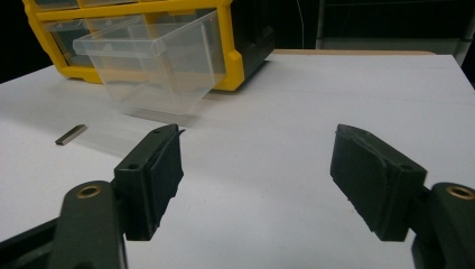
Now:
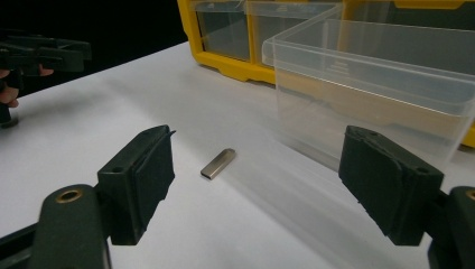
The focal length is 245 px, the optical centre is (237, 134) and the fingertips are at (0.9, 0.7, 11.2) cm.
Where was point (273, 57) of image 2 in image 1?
[85, 49]
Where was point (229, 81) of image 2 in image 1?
[92, 86]
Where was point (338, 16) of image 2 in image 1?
[142, 22]
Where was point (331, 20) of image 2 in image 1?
[132, 25]
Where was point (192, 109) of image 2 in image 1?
[56, 108]
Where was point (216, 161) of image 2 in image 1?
[69, 133]
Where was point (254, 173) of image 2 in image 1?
[98, 134]
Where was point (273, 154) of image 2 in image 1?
[115, 121]
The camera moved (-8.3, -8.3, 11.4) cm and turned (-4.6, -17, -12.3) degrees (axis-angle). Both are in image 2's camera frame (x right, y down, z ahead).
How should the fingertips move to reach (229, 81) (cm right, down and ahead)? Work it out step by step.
Match in image 1: (92, 86)
Lens distortion: small
Corrected for the turn = (92, 86) rotated by (4.6, 17, 12.3) degrees = (189, 52)
Parallax in x = 189 - 229 = -40 px
Pixels from centre = 189 - 237 = -48 px
Depth = (focal length * move right - pixels from centre * move ahead) / parallax = (245 * (-8.3) - (-48) * 11.4) / (-40) = (-2033.5 - (-547.2)) / (-40) = -1486.3 / (-40) = 37.2 cm
Right of the camera = (x - centre x) * depth / focal length = (229 - 237) * 37.2 / 245 = -1.2 cm
Down from the camera = (y - centre y) * depth / focal length = (81 - 134) * 37.2 / 245 = -8.0 cm
Offset = (right, down, depth) - fingertips = (-1.2, -8.0, 37.2) - (0.9, 0.7, 11.2) = (-2.1, -8.7, 26.0) cm
If I closed now, would that point be between the fingertips? no
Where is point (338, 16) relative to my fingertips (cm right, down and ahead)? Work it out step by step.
Match in image 1: (142, 22)
Lens distortion: small
Corrected for the turn = (142, 22) rotated by (4.6, 17, 12.3) degrees = (243, -6)
Parallax in x = 243 - 338 = -95 px
Pixels from centre = 243 - 237 = 6 px
Depth = (focal length * move right - pixels from centre * move ahead) / parallax = (245 * (-8.3) - 6 * 11.4) / (-95) = (-2033.5 - 68.4) / (-95) = -2101.9 / (-95) = 22.1 cm
Right of the camera ~ 9.3 cm
Down from the camera ~ -10.8 cm
Offset = (right, down, depth) - fingertips = (9.3, -10.8, 22.1) - (0.9, 0.7, 11.2) = (8.4, -11.5, 10.9) cm
If I closed now, would that point be between the fingertips? no
